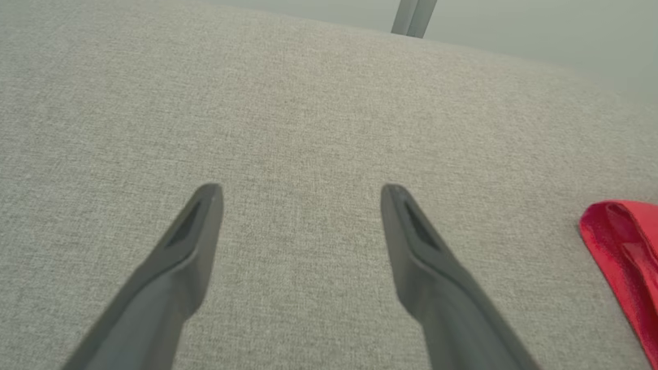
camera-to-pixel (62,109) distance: 23.3cm.
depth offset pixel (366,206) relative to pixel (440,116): -8.2cm.
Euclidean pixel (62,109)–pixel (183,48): 11.6cm.
